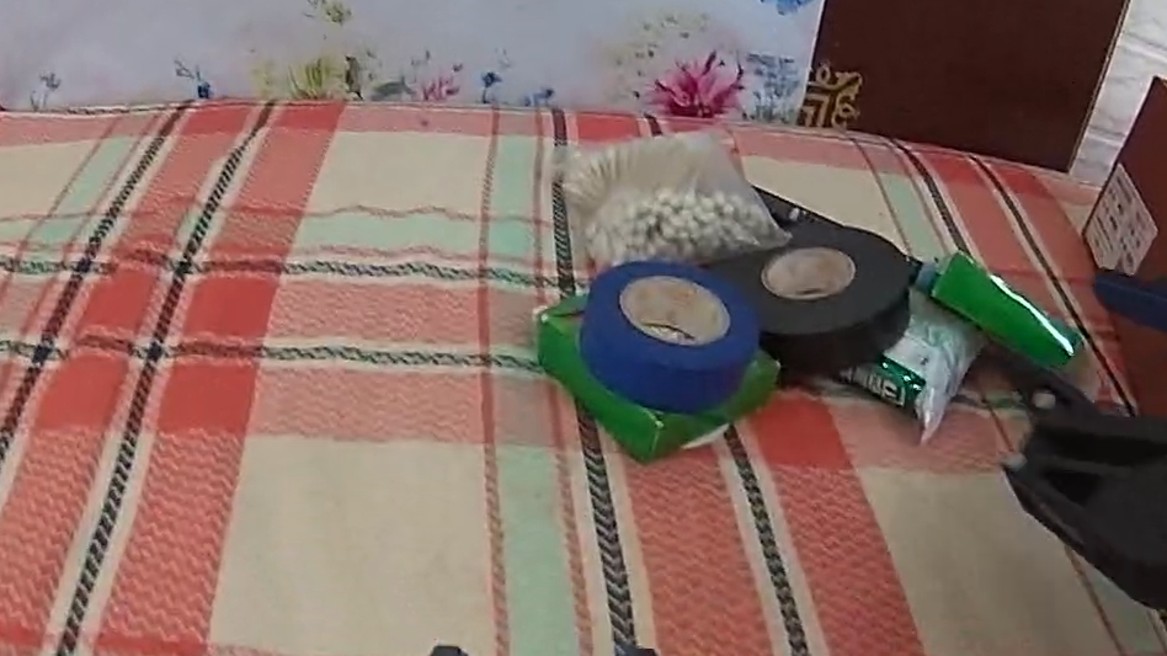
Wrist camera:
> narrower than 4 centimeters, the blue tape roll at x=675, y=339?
no
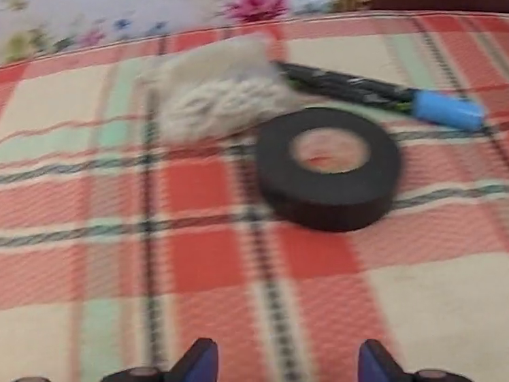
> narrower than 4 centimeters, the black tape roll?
no
